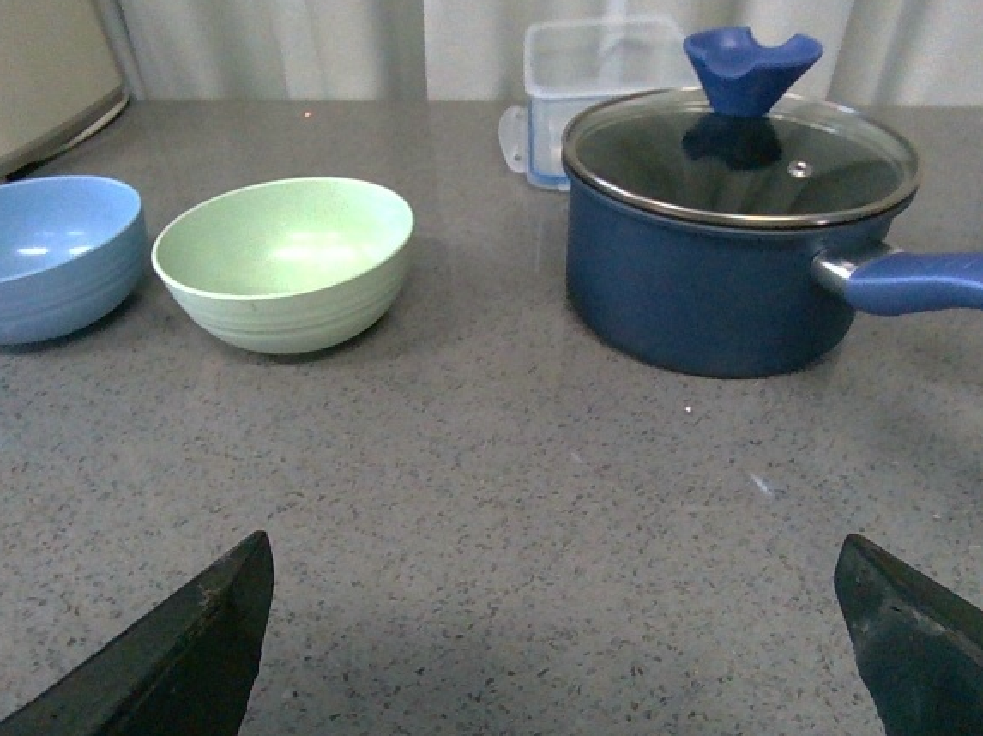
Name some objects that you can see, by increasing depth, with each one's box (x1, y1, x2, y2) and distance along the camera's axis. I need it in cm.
1. light green bowl: [151, 178, 413, 353], 40.7 cm
2. clear plastic container: [499, 17, 698, 190], 64.8 cm

